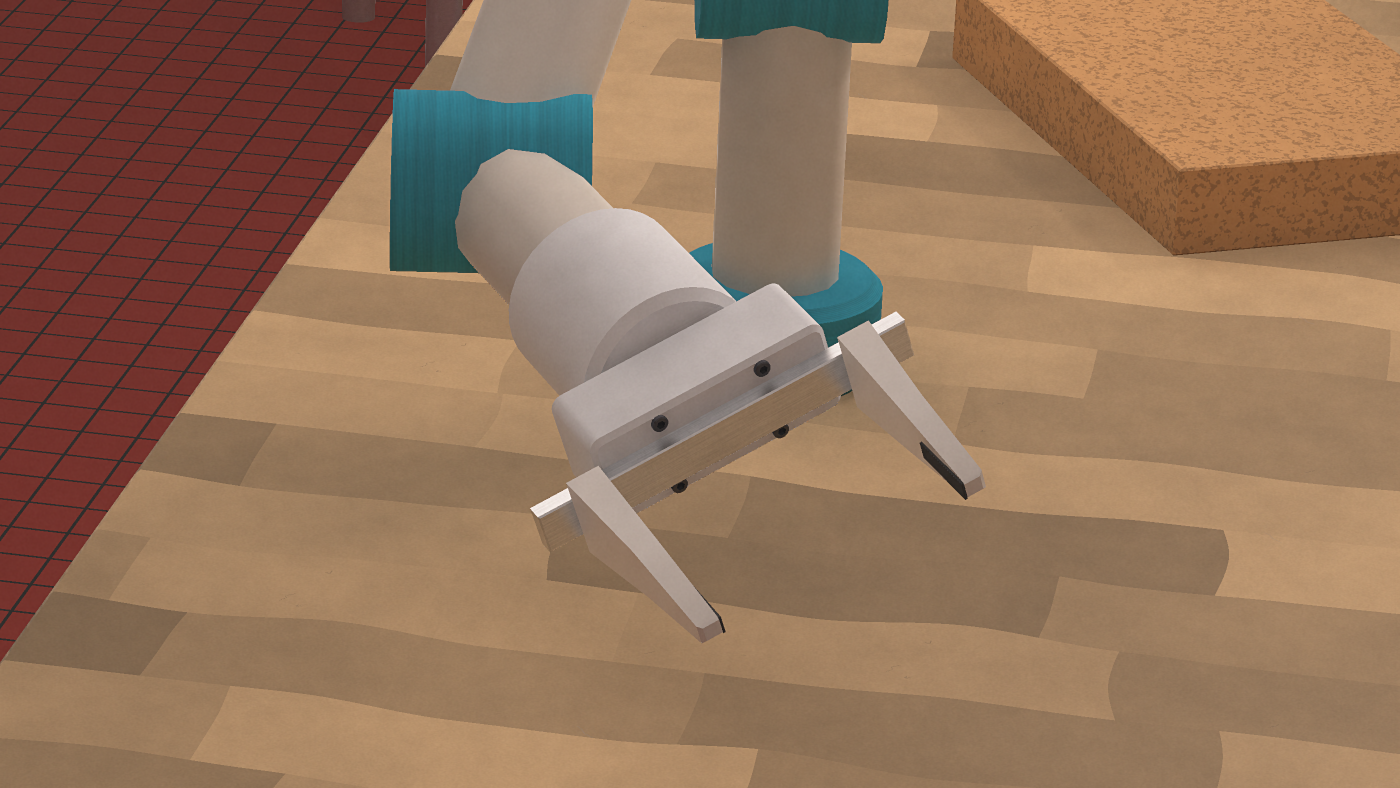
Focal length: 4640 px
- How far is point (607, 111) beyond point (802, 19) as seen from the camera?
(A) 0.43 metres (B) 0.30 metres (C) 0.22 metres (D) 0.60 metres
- B
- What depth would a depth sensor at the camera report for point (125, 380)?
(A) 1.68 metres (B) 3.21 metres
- B
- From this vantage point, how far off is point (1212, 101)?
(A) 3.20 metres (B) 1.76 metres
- B
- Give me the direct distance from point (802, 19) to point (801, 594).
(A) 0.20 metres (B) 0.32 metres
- A
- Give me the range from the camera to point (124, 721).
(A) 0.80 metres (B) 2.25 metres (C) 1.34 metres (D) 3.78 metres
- C
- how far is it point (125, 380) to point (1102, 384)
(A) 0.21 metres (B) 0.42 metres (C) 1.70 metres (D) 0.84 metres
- C
